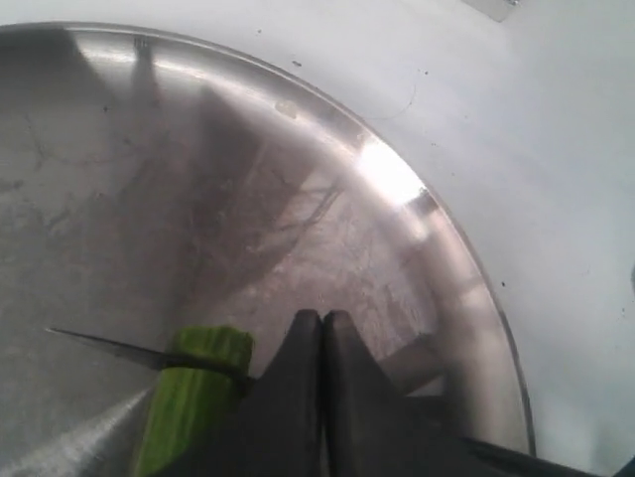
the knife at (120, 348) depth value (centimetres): 15.3
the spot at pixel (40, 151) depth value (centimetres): 16.8
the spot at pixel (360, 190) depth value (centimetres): 21.1
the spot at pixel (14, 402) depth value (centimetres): 13.8
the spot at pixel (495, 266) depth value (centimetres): 23.4
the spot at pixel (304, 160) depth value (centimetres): 20.7
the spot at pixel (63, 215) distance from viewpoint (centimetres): 16.3
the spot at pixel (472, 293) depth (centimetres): 20.5
